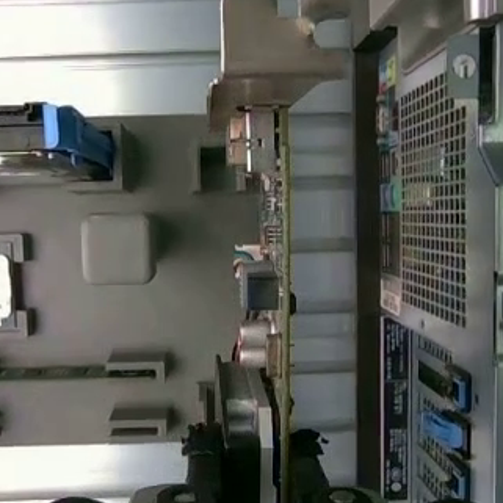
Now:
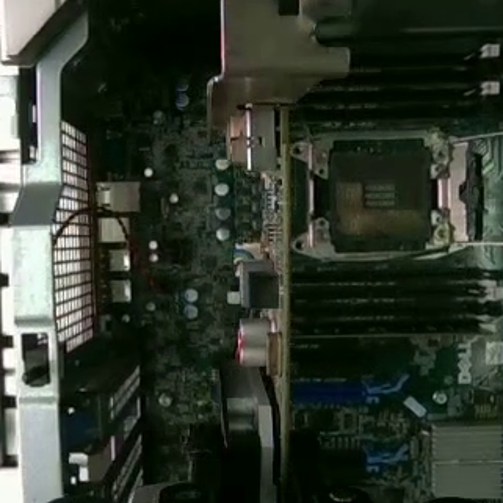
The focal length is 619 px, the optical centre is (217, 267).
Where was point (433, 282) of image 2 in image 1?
out of view
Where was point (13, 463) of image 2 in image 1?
hidden
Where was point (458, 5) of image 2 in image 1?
out of view
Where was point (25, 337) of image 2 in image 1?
out of view
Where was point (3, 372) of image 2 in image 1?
hidden
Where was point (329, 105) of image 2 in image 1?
out of view
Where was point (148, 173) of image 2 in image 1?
hidden
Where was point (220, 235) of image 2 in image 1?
out of view
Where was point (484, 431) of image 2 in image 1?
out of view
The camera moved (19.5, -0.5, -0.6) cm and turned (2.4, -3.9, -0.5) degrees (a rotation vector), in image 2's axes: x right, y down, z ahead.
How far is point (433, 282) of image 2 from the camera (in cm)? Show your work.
Same point in image 1: out of view, so can't triangulate
Depth by eye: about 36.3 cm
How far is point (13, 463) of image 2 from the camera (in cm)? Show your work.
Same point in image 1: hidden, so can't triangulate
Depth by eye: about 40.5 cm
